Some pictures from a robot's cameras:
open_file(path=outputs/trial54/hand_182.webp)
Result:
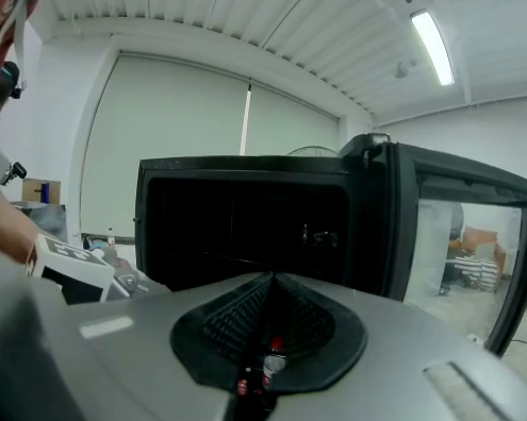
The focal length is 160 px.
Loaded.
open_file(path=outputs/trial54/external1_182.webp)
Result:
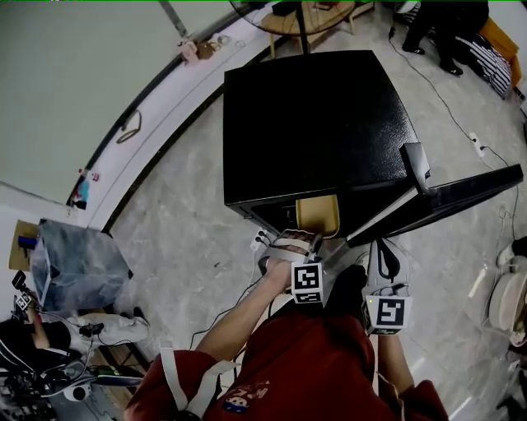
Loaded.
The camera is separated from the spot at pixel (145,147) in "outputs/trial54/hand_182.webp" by 4.6 feet.
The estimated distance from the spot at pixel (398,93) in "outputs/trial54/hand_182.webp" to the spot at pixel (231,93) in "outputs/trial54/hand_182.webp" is 8.7 feet.
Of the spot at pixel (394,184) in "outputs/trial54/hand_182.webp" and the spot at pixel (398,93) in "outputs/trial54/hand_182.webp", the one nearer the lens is the spot at pixel (394,184) in "outputs/trial54/hand_182.webp".
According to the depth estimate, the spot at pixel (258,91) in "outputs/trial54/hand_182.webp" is 6.1 feet from the camera.
